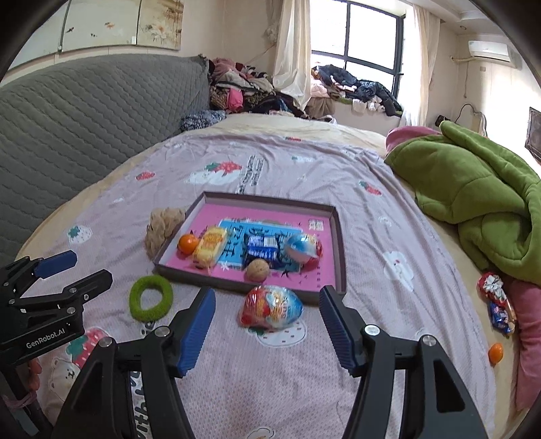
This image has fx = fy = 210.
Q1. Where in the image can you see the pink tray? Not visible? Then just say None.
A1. <333, 236>

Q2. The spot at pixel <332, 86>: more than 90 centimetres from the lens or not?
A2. Yes.

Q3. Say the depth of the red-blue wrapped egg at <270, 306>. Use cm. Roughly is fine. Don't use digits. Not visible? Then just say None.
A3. Twenty-three centimetres.

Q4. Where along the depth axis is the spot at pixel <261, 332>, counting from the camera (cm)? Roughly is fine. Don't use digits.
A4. Twenty-five centimetres.

